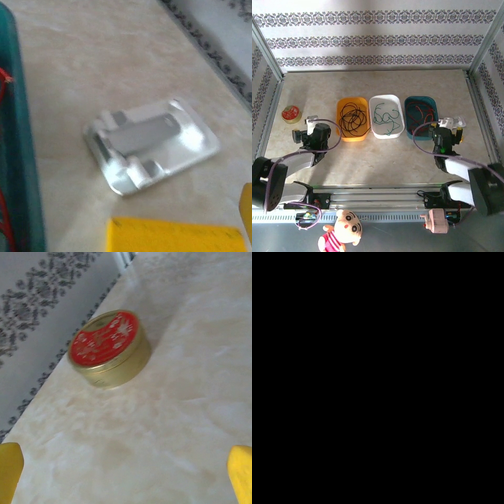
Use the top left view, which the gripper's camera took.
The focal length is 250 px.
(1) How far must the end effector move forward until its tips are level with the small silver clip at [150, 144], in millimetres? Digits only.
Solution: 94
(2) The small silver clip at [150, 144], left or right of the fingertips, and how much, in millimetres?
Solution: right by 27
